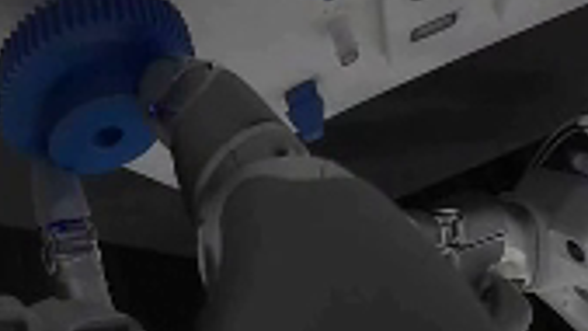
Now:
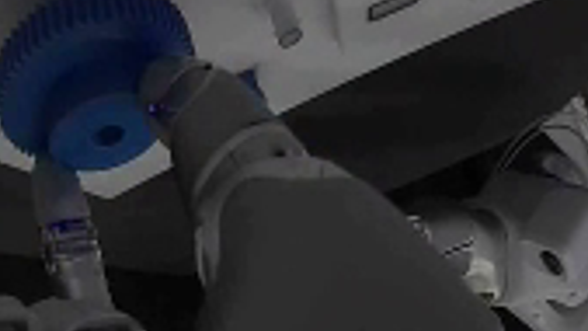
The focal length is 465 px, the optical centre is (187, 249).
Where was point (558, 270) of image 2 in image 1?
[581, 258]
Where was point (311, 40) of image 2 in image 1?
[365, 57]
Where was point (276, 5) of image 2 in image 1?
[338, 30]
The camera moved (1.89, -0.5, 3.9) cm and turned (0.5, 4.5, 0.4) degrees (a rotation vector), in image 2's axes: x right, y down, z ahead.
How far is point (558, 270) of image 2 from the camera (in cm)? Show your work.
In image 1: (581, 258)
Lens distortion: too large to triangulate
Depth ~ 27.1 cm
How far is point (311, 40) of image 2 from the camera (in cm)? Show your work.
In image 1: (365, 57)
Lens distortion: too large to triangulate
Depth ~ 20.3 cm
